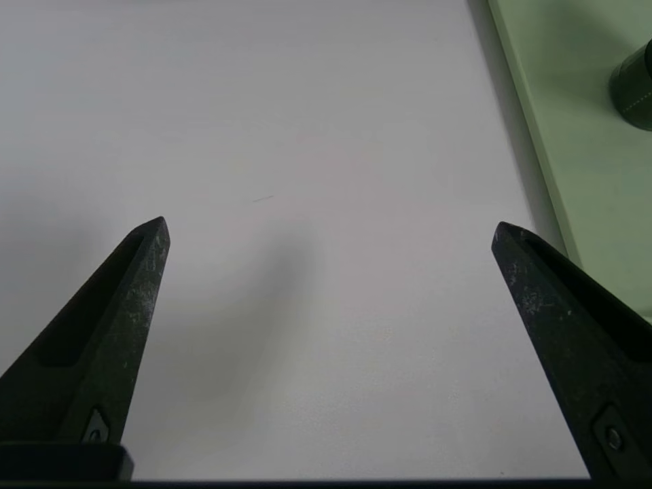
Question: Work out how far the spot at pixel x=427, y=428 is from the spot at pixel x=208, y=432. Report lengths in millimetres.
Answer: The distance of the spot at pixel x=427, y=428 from the spot at pixel x=208, y=432 is about 102 millimetres.

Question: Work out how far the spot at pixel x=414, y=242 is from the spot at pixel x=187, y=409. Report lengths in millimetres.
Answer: The distance of the spot at pixel x=414, y=242 from the spot at pixel x=187, y=409 is about 138 millimetres.

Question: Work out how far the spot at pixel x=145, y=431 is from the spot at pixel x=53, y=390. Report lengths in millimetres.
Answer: The distance of the spot at pixel x=145, y=431 from the spot at pixel x=53, y=390 is about 146 millimetres.

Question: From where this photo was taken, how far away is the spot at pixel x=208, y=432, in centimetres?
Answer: The depth of the spot at pixel x=208, y=432 is 19.5 centimetres.

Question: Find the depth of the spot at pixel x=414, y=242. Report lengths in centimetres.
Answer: In camera coordinates, the spot at pixel x=414, y=242 has a depth of 23.1 centimetres.

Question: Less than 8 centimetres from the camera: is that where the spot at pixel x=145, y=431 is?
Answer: nope

